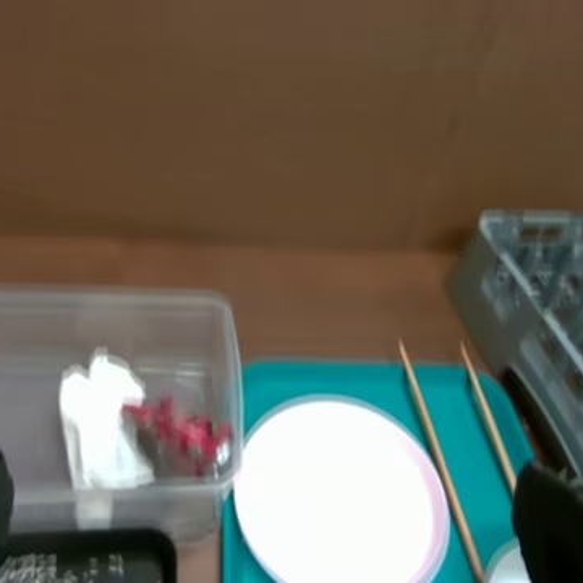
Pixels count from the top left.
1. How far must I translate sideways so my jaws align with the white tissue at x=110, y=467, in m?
0.128 left
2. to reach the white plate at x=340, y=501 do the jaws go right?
yes
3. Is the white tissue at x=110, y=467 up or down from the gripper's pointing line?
down
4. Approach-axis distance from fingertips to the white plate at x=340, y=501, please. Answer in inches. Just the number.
10.5
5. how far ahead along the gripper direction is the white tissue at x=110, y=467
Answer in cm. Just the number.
25.5
